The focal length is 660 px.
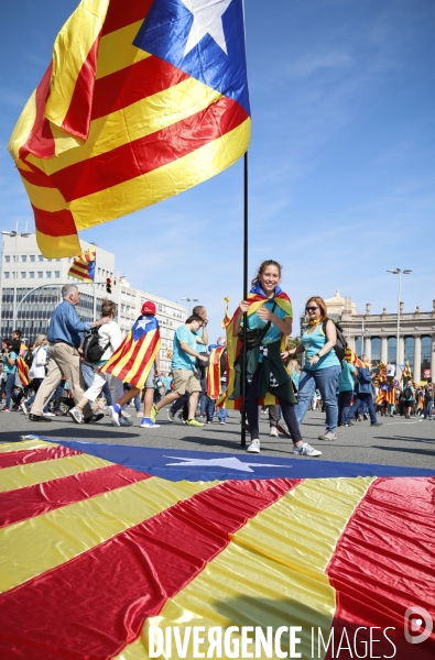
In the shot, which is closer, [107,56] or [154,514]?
[154,514]

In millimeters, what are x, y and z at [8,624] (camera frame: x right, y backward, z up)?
(-541, -1704, -762)

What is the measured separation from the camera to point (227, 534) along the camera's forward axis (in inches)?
106

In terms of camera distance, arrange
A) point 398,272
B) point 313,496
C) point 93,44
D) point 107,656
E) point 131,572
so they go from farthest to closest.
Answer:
1. point 398,272
2. point 93,44
3. point 313,496
4. point 131,572
5. point 107,656

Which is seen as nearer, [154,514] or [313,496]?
[154,514]

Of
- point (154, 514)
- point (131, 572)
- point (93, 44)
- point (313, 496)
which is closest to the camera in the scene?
point (131, 572)

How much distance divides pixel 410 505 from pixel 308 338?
233 inches

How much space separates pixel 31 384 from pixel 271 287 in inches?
413

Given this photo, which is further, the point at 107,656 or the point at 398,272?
the point at 398,272

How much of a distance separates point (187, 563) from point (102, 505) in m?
0.98

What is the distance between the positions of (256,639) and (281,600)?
0.29 metres

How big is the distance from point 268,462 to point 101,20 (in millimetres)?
3739

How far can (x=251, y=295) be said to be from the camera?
6.89m

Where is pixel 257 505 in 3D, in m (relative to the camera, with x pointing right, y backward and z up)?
(0.20, -3.33, -0.89)

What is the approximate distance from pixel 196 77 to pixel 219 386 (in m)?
11.1

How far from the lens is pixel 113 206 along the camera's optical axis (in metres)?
5.44

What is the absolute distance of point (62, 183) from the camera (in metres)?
5.32

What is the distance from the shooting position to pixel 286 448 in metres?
7.67

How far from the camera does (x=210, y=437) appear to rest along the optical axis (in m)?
9.07

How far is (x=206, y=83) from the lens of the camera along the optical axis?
5.88m

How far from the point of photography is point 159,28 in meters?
5.66

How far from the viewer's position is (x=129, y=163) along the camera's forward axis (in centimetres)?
542

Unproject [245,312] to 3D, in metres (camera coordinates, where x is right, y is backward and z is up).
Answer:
(0.28, -6.65, 0.17)
